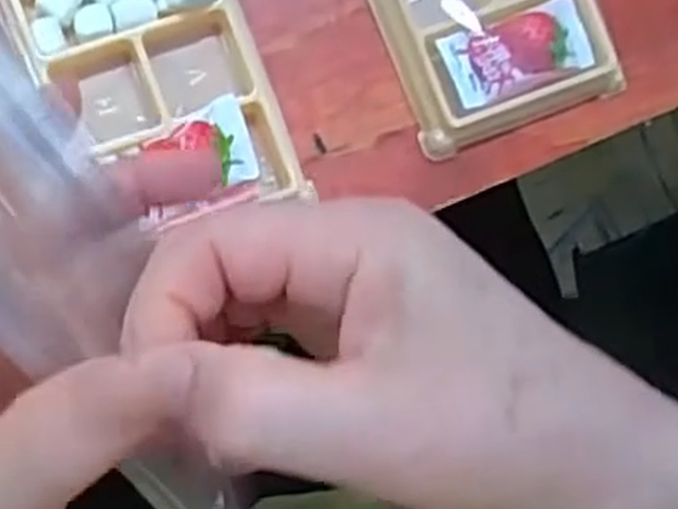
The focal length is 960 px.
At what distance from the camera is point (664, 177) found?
3.637 feet

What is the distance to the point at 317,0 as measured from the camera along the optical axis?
346mm

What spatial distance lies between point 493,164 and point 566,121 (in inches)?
1.30

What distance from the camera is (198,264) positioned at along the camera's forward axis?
217 mm

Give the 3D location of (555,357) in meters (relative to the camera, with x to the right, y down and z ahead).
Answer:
(0.048, 0.023, 0.215)

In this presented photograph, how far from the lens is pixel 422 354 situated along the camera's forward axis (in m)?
0.207

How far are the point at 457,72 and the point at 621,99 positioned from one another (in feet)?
0.222

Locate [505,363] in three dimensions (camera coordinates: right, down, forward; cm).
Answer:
(3.6, 2.4, 20.9)

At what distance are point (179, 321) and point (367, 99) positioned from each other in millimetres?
154

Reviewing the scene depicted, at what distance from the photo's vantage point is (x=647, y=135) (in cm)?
110.9

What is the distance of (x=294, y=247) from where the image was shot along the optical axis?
0.215 metres

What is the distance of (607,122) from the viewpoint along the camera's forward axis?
14.34 inches

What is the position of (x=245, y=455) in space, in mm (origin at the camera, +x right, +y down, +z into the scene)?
(-19, 41, 193)

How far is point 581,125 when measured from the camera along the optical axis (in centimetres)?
36.1

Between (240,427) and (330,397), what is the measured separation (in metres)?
0.019

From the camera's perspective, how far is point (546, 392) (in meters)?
0.209
